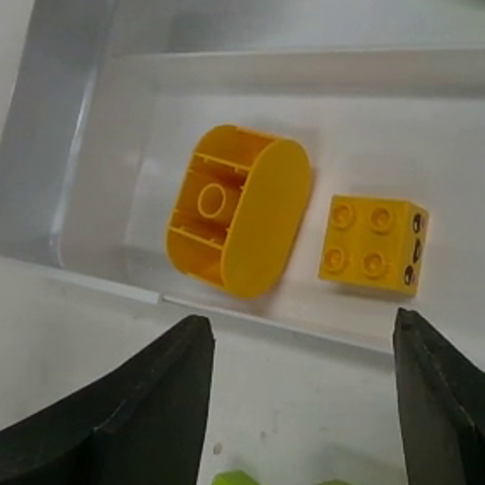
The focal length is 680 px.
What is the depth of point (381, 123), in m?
0.27
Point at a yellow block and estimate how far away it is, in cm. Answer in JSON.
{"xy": [245, 193], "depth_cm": 24.1}
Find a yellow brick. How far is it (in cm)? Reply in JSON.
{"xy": [374, 245], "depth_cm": 23.7}
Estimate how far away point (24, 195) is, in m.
0.35
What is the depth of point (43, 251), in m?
0.36
